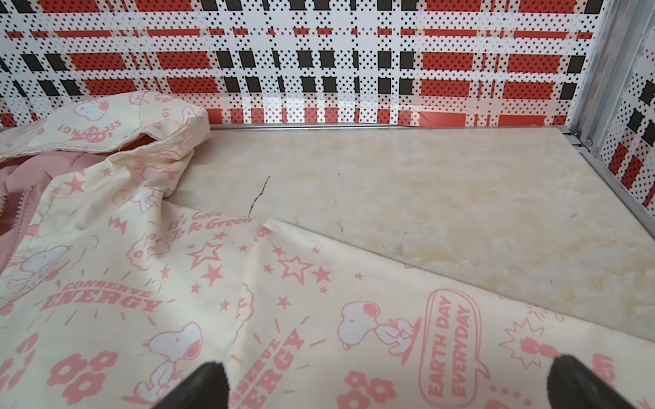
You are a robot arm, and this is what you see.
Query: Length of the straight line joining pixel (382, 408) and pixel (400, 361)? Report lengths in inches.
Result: 1.1 in.
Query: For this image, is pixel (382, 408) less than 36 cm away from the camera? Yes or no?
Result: Yes.
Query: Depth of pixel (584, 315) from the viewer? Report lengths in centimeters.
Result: 21.2 cm.
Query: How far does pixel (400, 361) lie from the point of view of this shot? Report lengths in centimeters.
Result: 20.3 cm.
